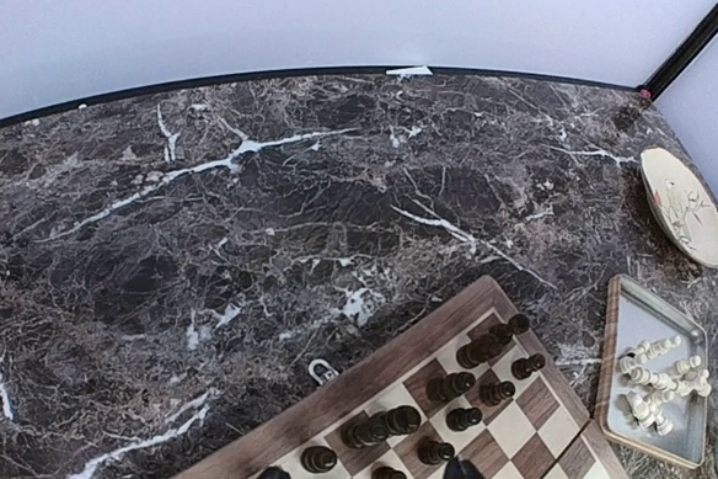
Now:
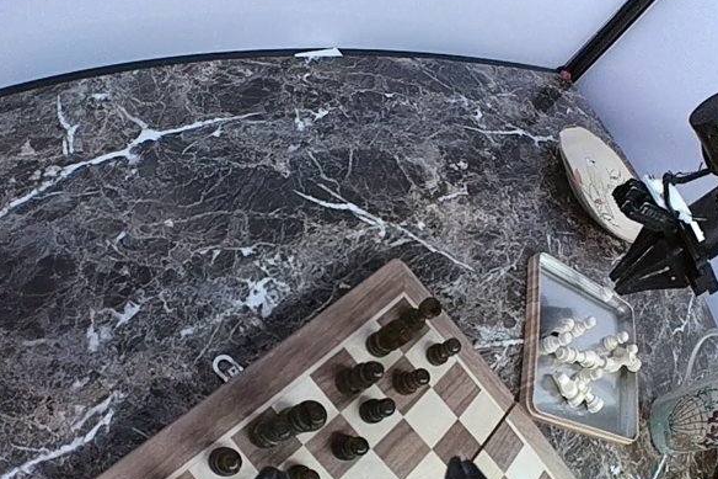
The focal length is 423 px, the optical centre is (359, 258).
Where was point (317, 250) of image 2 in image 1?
[412, 264]
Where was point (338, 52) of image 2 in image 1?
[428, 70]
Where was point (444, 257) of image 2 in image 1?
[530, 276]
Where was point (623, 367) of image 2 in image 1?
[694, 391]
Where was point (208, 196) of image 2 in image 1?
[308, 207]
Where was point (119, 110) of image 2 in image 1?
[220, 121]
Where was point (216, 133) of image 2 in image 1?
[315, 147]
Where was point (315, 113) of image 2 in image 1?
[409, 131]
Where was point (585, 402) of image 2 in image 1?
[655, 423]
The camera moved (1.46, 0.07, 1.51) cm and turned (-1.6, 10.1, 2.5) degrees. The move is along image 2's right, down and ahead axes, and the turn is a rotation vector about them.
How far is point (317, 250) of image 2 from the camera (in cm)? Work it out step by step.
Match in image 1: (412, 264)
Lens distortion: small
Corrected for the turn = (412, 264) rotated by (1.6, -10.1, -2.5) degrees = (337, 251)
Shift in x = 337 − 317 = 20 px
Pixels from centre = 337 − 359 = -22 px
Depth = (focal length × move right − pixels from centre × move ahead) ÷ shift = (423 × 1.46 − (-22) × 1.51) ÷ 20 = (617.58 − (-33.22)) ÷ 20 = 650.8 ÷ 20 = 32.5 cm
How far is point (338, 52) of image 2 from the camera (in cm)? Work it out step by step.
Match in image 1: (428, 70)
Lens distortion: too large to triangulate
Estimated depth ≈ 45.0 cm
